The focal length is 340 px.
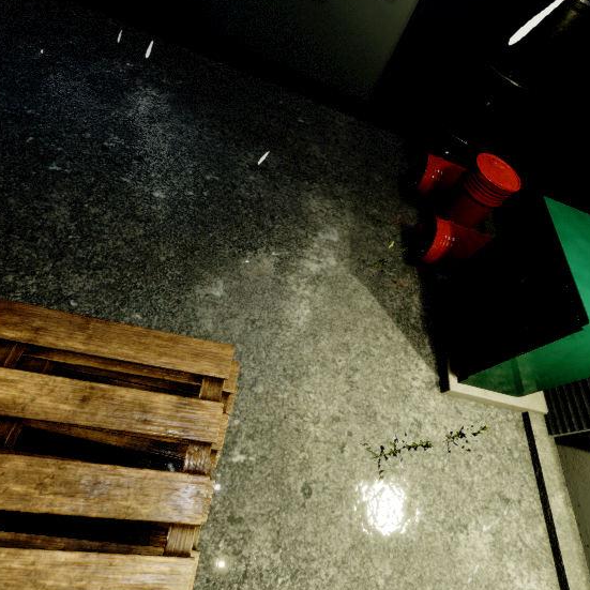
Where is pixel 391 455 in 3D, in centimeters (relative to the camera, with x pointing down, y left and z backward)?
(147, -88, -306)

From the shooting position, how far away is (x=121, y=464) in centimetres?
242

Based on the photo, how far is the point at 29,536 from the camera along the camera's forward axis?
1317 millimetres

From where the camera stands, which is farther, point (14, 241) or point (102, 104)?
point (102, 104)

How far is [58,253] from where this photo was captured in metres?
3.06

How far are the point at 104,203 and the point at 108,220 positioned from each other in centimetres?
21

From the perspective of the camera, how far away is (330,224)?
432cm

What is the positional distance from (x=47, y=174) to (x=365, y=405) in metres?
3.83

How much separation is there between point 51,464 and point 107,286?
2.04 metres

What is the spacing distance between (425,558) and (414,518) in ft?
0.93

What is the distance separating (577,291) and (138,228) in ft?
12.4

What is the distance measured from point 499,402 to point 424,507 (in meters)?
1.42

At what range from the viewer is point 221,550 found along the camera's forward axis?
234 centimetres

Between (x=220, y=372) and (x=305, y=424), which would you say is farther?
(x=305, y=424)

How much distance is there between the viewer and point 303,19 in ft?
16.8

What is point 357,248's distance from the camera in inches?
168

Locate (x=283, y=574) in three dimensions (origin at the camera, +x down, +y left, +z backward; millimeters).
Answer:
(2007, 82, -2375)

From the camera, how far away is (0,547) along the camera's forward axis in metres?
1.13

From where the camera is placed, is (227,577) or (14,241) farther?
(14,241)

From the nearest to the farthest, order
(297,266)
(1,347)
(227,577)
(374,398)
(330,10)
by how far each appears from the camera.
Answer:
(1,347) → (227,577) → (374,398) → (297,266) → (330,10)

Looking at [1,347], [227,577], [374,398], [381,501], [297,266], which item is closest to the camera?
[1,347]

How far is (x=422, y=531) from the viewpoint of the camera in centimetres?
281

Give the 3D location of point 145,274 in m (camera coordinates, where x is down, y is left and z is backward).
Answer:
(-0.18, 1.39, -3.21)
